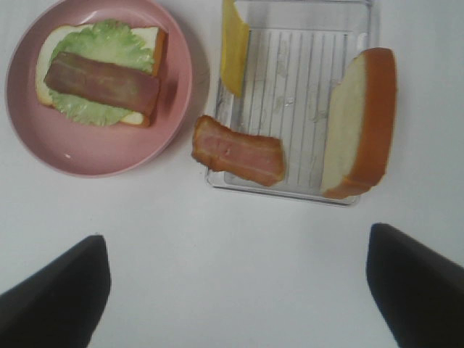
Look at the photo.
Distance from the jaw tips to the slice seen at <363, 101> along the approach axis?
~4.7 in.
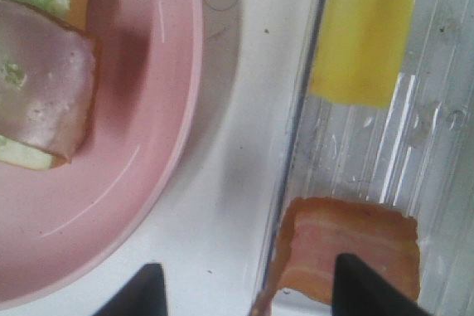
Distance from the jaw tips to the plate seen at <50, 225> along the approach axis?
~2.3 in.
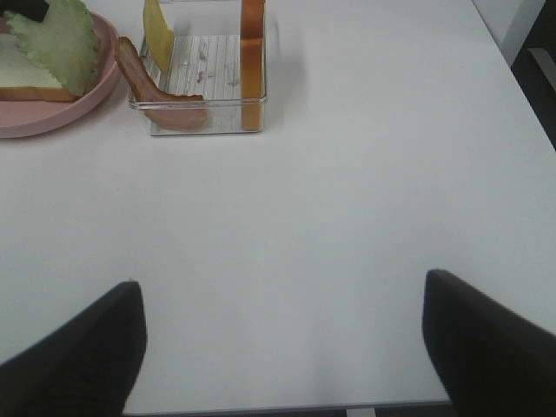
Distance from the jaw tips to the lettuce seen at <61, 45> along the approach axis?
~15.0 in.
